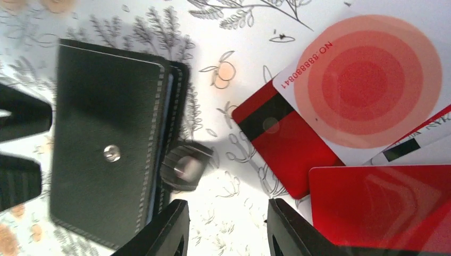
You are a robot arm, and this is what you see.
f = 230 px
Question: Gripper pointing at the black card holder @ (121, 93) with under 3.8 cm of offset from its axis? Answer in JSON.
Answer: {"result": false}

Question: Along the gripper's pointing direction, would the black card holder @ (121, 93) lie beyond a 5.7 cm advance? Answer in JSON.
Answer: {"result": false}

